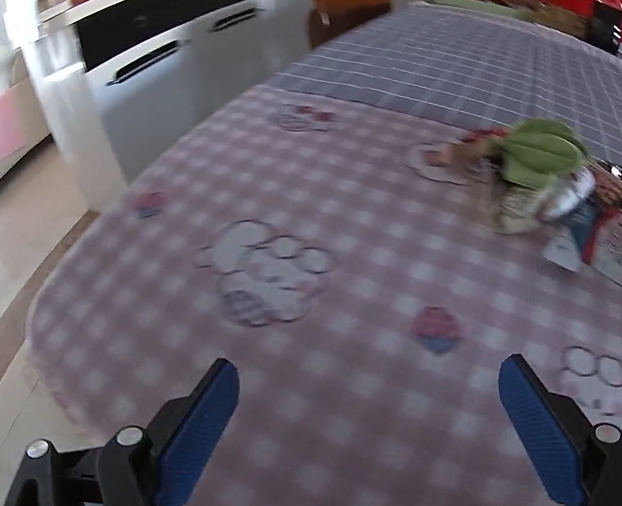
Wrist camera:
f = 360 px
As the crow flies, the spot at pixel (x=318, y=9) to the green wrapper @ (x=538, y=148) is 60.1cm.
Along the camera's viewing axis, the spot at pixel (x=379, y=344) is 16.9cm out.
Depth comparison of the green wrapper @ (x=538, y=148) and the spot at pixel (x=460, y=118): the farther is the spot at pixel (x=460, y=118).
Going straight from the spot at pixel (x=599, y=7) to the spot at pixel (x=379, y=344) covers 102.6cm.
